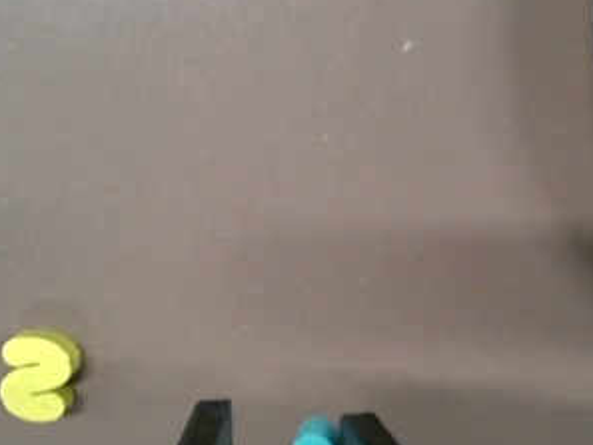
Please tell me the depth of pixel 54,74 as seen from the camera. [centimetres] 21.5 centimetres from the camera.
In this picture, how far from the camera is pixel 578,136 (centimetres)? It's about 20.0 centimetres away.
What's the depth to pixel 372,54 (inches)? 8.0 inches from the camera.
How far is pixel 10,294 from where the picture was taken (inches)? Maybe 9.0 inches.
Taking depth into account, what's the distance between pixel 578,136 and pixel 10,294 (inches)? That's roughly 6.5 inches.
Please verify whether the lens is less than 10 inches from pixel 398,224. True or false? true
